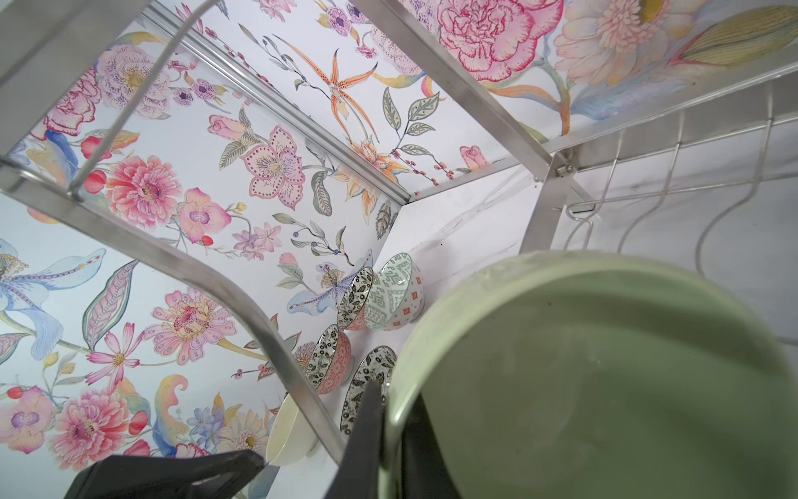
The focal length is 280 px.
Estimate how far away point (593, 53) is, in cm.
29.3
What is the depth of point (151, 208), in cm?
54.8
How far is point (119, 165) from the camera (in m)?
0.530
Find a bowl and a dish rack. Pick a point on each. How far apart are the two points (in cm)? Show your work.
Bowl: pixel (389, 285), depth ≈ 47.7 cm
Dish rack: pixel (688, 120), depth ≈ 18.0 cm
Gap across the image ≈ 24.4 cm
Depth gap = 47.7 - 18.0 = 29.7 cm
Distance = sqrt(gap across the image^2 + depth gap^2) = sqrt(24.4^2 + 29.7^2) = 38.4 cm
